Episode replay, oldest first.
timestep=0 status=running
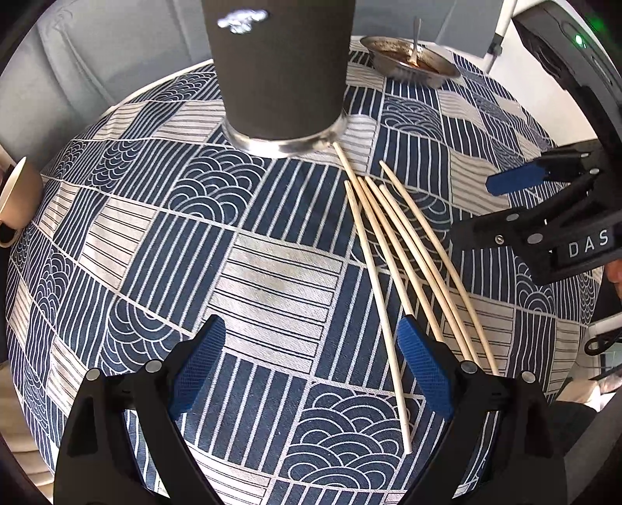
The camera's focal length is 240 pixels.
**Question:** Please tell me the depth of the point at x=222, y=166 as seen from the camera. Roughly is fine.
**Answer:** 18 centimeters

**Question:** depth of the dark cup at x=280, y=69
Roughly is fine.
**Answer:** 12 centimeters

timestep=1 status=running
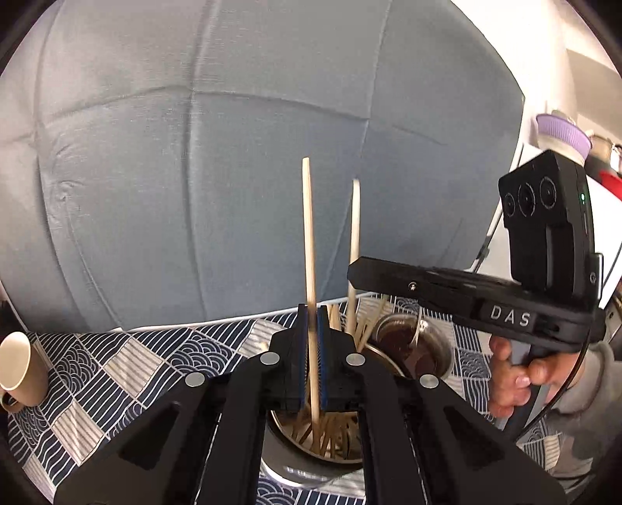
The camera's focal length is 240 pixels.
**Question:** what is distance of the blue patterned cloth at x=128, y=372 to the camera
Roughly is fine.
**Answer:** 22 centimeters

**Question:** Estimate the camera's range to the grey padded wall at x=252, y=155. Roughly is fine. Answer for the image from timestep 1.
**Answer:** 23 centimeters

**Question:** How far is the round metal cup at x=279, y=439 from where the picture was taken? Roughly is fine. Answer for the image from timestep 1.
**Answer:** 10 centimeters

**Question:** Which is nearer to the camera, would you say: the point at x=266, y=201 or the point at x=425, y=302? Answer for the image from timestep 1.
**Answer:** the point at x=425, y=302

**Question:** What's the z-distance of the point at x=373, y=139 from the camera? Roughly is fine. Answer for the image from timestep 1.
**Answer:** 28 centimeters

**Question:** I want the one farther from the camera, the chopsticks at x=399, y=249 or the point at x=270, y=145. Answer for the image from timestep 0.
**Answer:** the point at x=270, y=145

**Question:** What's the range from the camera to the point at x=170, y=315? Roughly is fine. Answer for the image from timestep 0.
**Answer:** 14 centimeters

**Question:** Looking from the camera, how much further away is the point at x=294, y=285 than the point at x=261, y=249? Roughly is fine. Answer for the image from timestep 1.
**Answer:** 7 centimeters

